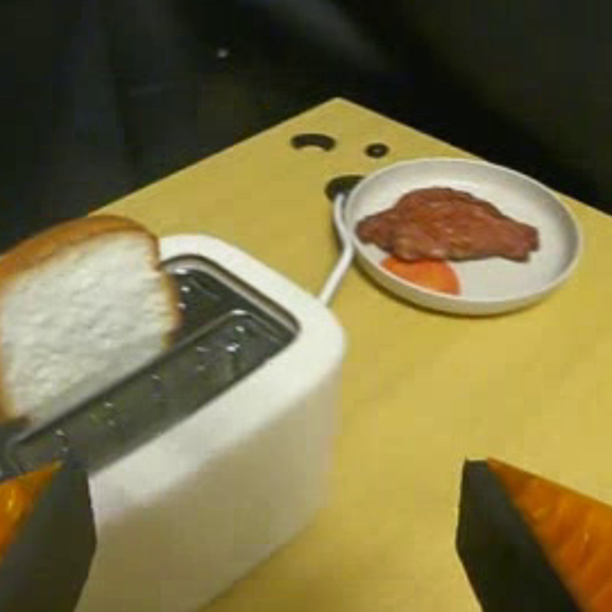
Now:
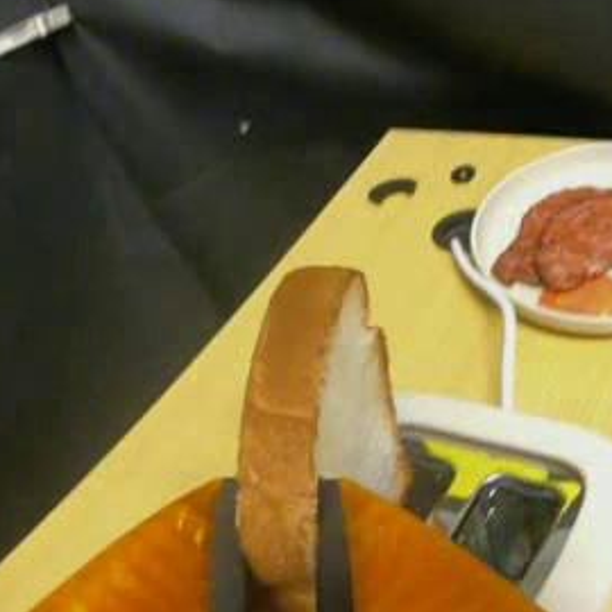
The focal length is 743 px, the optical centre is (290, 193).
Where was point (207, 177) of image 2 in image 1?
[172, 85]
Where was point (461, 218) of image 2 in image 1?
[352, 180]
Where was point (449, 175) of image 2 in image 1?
[365, 147]
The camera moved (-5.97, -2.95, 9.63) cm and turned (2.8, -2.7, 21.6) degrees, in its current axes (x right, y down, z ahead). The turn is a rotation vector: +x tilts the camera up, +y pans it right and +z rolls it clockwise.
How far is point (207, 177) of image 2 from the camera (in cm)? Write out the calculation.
Same point in image 1: (172, 85)
Lens distortion: too large to triangulate
Depth by eye ≈ 99.1 cm
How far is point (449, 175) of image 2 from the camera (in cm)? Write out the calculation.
Same point in image 1: (365, 147)
Lens distortion: too large to triangulate
Depth by eye ≈ 68.6 cm
